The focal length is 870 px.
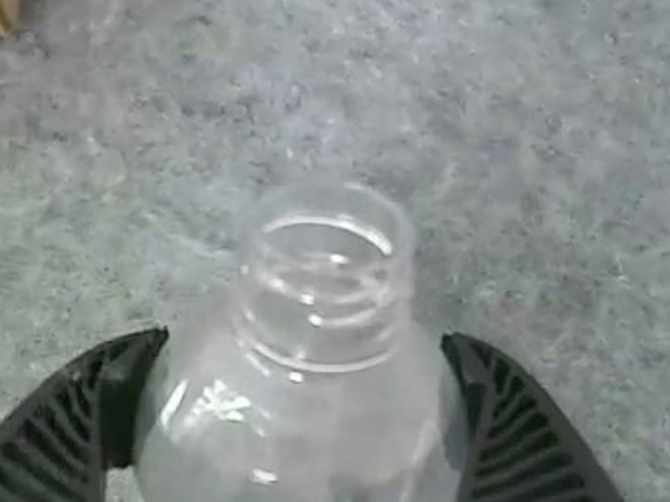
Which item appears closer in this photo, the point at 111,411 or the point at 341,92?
the point at 111,411

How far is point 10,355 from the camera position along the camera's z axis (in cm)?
22.3

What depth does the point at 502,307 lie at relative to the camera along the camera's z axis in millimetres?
237

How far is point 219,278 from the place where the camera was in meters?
0.23

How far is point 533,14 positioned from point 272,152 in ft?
0.28

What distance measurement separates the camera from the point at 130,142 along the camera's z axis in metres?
0.23

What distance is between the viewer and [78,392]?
0.386 feet

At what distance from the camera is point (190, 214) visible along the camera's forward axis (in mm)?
231

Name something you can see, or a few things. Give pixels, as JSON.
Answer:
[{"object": "upright uncapped bottle", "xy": [312, 431]}]

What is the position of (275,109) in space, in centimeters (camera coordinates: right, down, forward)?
(-1.6, -3.9, 23.7)

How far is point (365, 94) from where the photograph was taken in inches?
9.45

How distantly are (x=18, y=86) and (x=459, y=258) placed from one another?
128 mm

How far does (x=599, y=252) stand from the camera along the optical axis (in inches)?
9.50

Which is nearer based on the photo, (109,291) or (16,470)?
(16,470)

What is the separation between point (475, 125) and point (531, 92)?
0.062 feet

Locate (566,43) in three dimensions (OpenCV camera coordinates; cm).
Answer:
(6.5, -5.9, 24.8)

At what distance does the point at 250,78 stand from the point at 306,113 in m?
0.02

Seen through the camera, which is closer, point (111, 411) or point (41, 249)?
point (111, 411)
